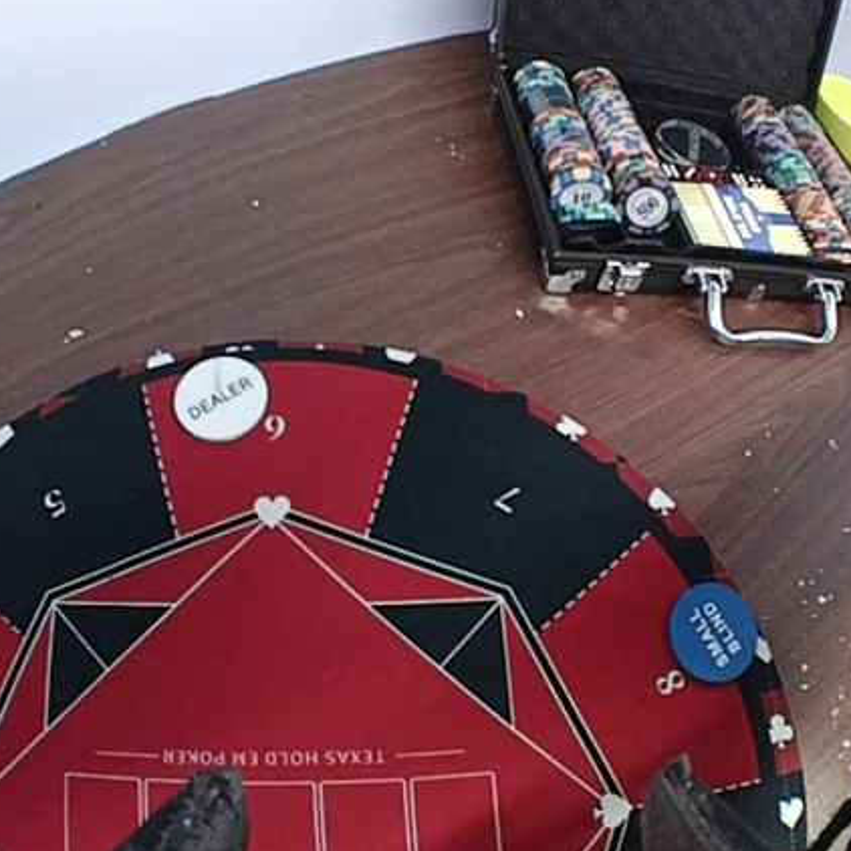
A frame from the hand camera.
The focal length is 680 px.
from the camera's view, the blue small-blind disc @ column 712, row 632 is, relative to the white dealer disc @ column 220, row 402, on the right.
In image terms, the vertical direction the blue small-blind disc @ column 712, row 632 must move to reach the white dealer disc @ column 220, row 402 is up.
